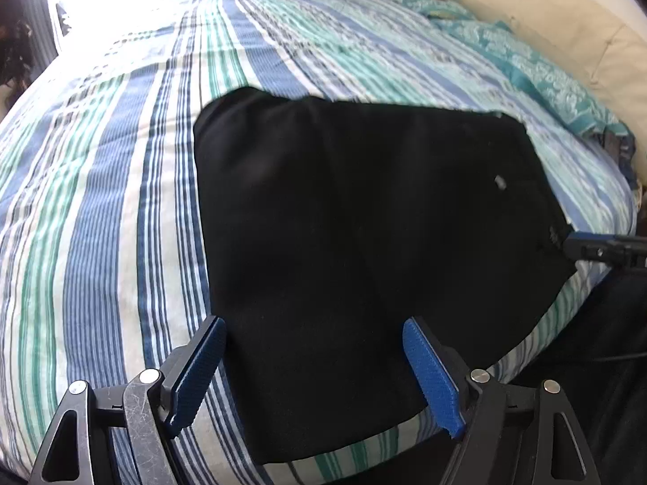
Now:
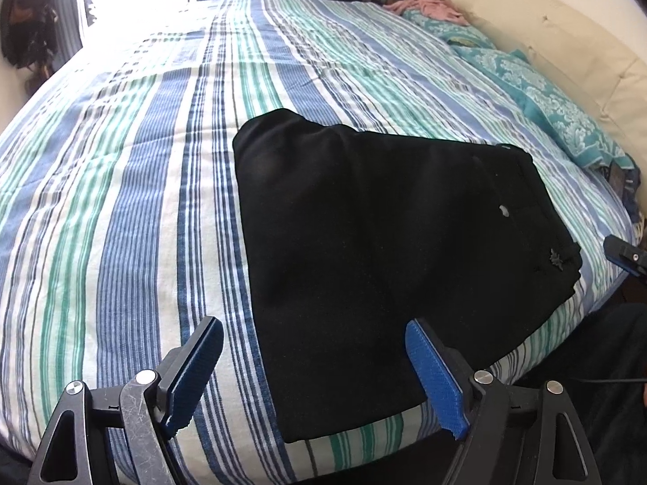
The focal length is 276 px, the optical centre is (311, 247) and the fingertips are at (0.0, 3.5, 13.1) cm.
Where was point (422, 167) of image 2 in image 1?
[405, 136]
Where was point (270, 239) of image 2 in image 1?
[229, 230]
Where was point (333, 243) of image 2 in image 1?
[301, 228]
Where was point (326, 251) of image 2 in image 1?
[293, 238]
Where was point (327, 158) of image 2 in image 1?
[294, 133]
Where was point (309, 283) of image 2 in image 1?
[272, 278]
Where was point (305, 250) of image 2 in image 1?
[267, 240]
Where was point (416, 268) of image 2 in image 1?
[402, 253]
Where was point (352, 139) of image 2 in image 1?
[322, 110]
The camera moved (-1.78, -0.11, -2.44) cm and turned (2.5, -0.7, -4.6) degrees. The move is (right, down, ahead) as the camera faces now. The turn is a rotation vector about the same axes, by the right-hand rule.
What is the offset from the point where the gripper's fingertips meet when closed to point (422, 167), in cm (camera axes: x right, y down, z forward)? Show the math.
Match in image 1: (405, 136)
Lens distortion: too large to triangulate
Depth ≈ 21.1 cm
Right of the camera ≈ 9.3 cm
Down from the camera ≈ -6.7 cm
Offset = (right, down, depth) - fingertips = (9.3, -6.7, 21.1) - (0.0, 3.5, 13.1) = (9.3, -10.2, 8.0) cm
Between the fingers? no
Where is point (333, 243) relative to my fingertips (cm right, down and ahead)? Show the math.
Match in image 1: (301, 228)
Lens distortion: small
With the camera's turn undone = (301, 228) rotated by (-2.5, 0.7, 4.6) degrees = (305, 239)
Shift in x = 305 - 333 = -28 px
Pixels from centre = 305 - 311 = -6 px
Depth = (focal length · move right - pixels from centre · move ahead) / shift = (276 · (-1.78) - (-6) · (-2.44)) / (-28) = (-491.28 - 14.64) / (-28) = -505.92 / (-28) = 18.1 cm
Right of the camera = (x - centre x) · depth / focal length = (333 - 311) · 18.1 / 276 = 1.4 cm
Down from the camera = (y - centre y) · depth / focal length = (243 - 247) · 18.1 / 276 = -0.3 cm
Offset = (right, down, depth) - fingertips = (1.4, -0.3, 18.1) - (0.0, 3.5, 13.1) = (1.4, -3.8, 5.0) cm
Between the fingers? no
